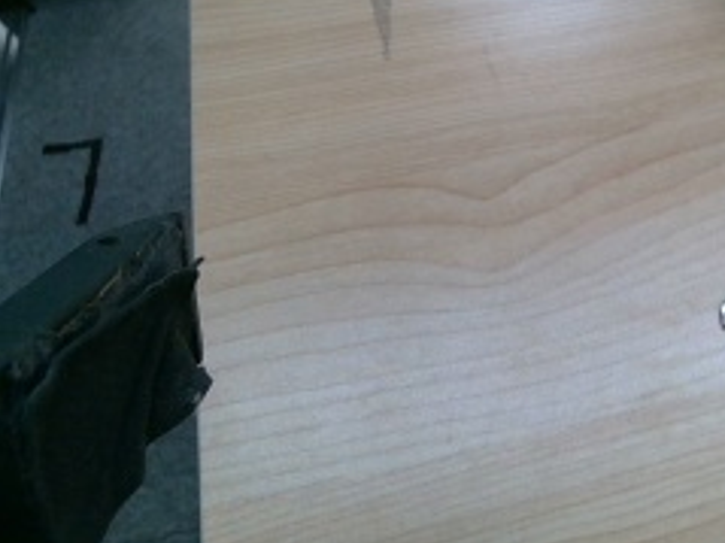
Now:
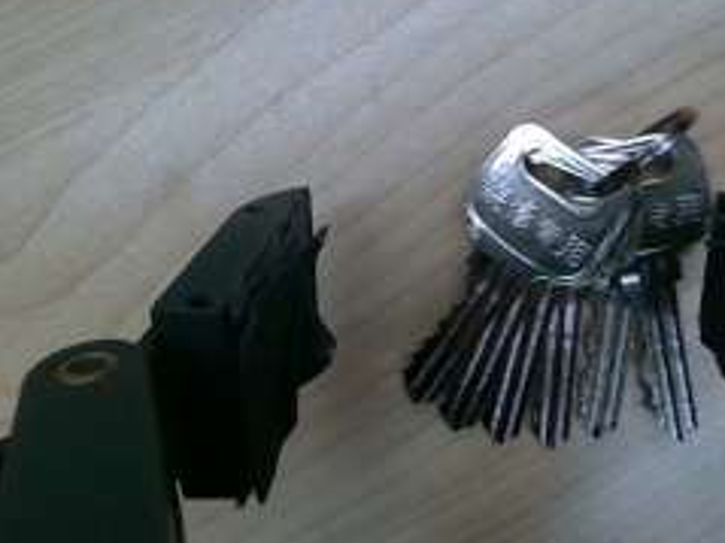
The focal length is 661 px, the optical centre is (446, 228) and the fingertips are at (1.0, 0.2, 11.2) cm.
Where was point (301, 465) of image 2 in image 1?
[637, 355]
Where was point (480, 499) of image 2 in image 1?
out of view
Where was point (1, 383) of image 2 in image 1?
[457, 261]
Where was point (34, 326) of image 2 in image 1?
[490, 237]
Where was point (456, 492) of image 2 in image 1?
out of view
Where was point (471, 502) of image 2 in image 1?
out of view
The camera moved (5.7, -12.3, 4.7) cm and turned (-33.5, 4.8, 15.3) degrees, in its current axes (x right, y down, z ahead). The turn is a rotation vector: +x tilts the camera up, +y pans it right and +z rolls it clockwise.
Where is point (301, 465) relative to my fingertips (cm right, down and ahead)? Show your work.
Same point in image 1: (637, 355)
Lens distortion: small
Corrected for the turn = (637, 355) rotated by (33.5, -4.8, -15.3) degrees = (564, -95)
Shift in y = -95 - 465 = -560 px
Pixels from centre = -95 - 228 = -323 px
Depth = (focal length * move down - pixels from centre * move ahead) / shift = (661 * (-12.3) - (-323) * 4.7) / (-560) = (-8130.3 - (-1518.1)) / (-560) = -6612.2 / (-560) = 11.8 cm
Right of the camera = (x - centre x) * depth / focal length = (301 - 446) * 11.8 / 661 = -2.6 cm
Down from the camera = (y - centre y) * depth / focal length = (465 - 228) * 11.8 / 661 = 4.2 cm
From the fingertips = (right, down, depth) - fingertips = (-2.6, 4.2, 11.8) - (1.0, 0.2, 11.2) = (-3.6, 4.0, 0.6) cm
If I closed now, would that point be between the fingertips? no
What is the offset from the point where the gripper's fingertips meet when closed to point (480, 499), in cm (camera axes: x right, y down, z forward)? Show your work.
Same point in image 1: out of view, so can't triangulate
Estimated depth ~ 11.7 cm
Right of the camera = (x - centre x) * depth / focal length = (480 - 446) * 11.7 / 661 = 0.6 cm
Down from the camera = (y - centre y) * depth / focal length = (499 - 228) * 11.7 / 661 = 4.8 cm
From the fingertips = (right, down, depth) - fingertips = (0.6, 4.8, 11.7) - (1.0, 0.2, 11.2) = (-0.4, 4.6, 0.5) cm
If I closed now, would that point be between the fingertips? no
